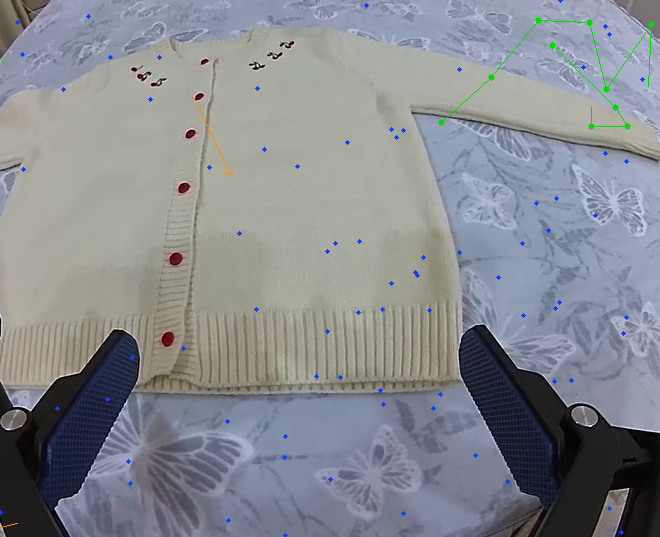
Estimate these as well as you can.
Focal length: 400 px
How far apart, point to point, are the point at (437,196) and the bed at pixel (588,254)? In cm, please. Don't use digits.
Eighteen centimetres
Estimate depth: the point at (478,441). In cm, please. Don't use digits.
Twenty-seven centimetres
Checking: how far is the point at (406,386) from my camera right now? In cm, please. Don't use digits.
Thirty centimetres
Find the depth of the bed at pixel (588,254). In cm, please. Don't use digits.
Thirty-five centimetres
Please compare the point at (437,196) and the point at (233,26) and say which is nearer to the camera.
The point at (437,196)
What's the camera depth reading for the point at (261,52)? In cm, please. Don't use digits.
Fifty-three centimetres
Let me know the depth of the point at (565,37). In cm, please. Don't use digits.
Sixty centimetres
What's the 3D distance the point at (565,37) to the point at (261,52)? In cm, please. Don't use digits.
Sixty centimetres
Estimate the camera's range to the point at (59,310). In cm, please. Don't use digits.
Thirty-two centimetres
